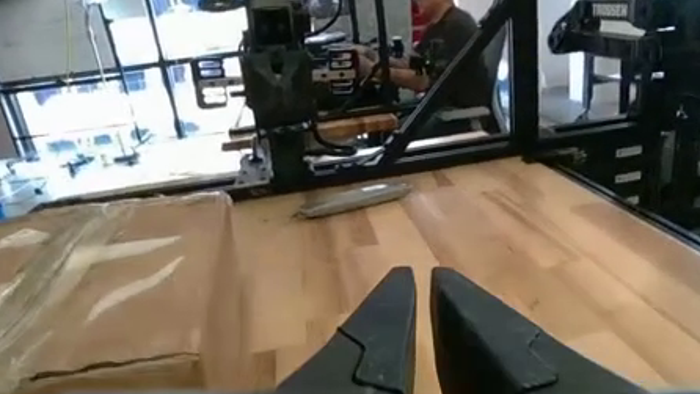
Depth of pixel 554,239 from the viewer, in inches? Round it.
19 inches
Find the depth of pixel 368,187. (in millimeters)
712 millimeters
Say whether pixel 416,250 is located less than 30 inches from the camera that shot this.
Yes
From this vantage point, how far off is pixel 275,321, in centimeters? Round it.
43 centimeters
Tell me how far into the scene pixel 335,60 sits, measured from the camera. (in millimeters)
605 millimeters
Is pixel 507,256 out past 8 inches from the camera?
Yes
